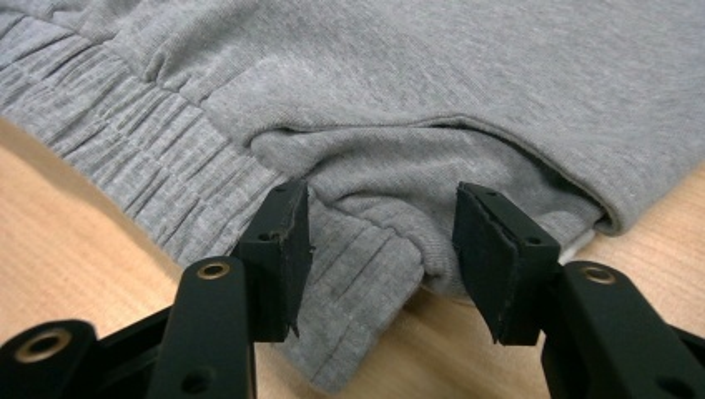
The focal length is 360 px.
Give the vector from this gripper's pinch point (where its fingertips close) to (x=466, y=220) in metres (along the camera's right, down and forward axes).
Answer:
(0.019, -0.001, -0.023)

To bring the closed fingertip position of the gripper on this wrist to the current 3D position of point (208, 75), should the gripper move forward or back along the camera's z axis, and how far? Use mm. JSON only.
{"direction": "forward", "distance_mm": 20}

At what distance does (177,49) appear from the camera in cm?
13.1

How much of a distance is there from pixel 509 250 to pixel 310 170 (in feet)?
0.203

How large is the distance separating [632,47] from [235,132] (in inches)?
5.90

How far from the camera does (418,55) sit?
0.138 metres

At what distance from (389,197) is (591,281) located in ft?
0.177

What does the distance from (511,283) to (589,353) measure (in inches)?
0.66

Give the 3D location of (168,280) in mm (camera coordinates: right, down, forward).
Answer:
(-68, 30, 134)

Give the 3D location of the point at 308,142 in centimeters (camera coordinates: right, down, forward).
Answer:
(-1.3, -1.7, 11.0)

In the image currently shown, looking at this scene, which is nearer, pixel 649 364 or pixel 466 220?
pixel 649 364

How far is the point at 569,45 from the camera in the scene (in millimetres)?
139

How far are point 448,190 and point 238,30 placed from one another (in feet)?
0.333

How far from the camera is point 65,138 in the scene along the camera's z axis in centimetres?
11.9

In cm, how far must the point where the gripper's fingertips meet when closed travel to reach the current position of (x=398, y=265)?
2.3

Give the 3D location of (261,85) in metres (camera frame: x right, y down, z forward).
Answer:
(-0.033, -0.041, 0.131)

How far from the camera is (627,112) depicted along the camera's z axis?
0.117 metres

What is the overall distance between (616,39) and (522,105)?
57mm

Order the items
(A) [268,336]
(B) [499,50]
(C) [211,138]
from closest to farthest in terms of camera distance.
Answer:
(A) [268,336], (C) [211,138], (B) [499,50]

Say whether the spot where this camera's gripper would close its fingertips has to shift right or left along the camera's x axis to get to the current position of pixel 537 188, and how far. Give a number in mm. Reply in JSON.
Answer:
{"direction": "right", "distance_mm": 45}

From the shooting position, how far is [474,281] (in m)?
0.083

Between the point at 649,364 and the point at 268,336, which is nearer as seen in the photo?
the point at 649,364

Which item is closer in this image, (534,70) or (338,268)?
(338,268)

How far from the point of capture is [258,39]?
0.141 metres

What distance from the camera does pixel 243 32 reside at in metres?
0.140

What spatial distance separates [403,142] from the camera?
0.110 meters

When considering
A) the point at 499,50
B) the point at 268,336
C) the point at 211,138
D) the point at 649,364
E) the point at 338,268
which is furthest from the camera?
the point at 499,50
